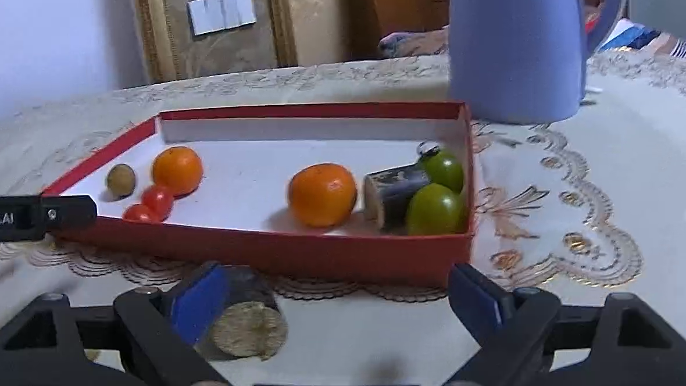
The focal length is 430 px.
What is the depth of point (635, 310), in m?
0.073
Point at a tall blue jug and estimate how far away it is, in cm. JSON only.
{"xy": [521, 47], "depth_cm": 36.9}
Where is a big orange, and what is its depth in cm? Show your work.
Location: (321, 191)
Edges: (288, 195), (356, 195)
Size in pixels = 356 - 288 = 68 px
True size ≈ 4.2 cm
Distance = focal length × true size / size in pixels = 430 × 4.2 / 68 = 26.6 cm
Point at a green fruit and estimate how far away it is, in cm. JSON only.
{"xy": [434, 210], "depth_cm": 22.4}
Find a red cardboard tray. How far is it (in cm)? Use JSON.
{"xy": [237, 217], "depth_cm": 29.2}
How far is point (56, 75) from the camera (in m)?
0.909
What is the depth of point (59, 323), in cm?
7.1
